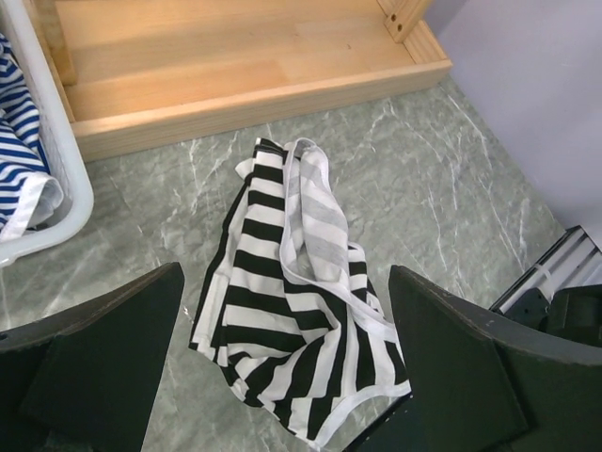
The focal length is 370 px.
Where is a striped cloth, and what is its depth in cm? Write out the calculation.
Pixel: (292, 324)
Opposite edges: (192, 333), (365, 264)
Size in the image = sqrt((365 - 192)**2 + (333 - 264)**2) = 186 px
Real size ~ 20.4 cm
Distance from the camera = focal length * real size / size in the image = 370 * 20.4 / 186 = 40.6 cm
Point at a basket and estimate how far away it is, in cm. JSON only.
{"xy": [63, 155], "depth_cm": 29.0}
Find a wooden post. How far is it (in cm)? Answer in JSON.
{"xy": [406, 14], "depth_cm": 60.6}
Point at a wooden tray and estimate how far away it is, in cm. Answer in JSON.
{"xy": [172, 71], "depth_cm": 46.8}
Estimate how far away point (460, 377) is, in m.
0.084
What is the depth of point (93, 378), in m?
0.086
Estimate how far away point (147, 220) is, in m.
0.397
